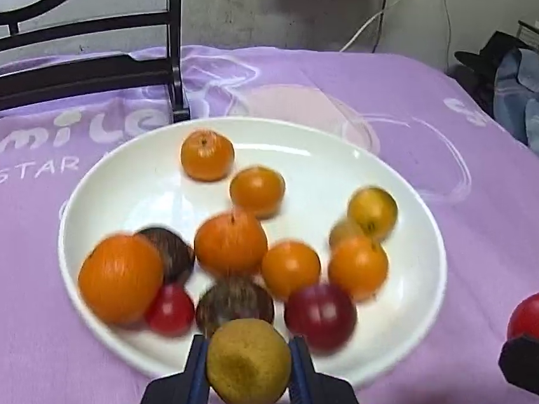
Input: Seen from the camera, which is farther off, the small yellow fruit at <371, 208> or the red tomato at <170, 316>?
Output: The small yellow fruit.
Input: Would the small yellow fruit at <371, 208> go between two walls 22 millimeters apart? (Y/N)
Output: N.
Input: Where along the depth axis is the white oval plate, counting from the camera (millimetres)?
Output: 290 millimeters.
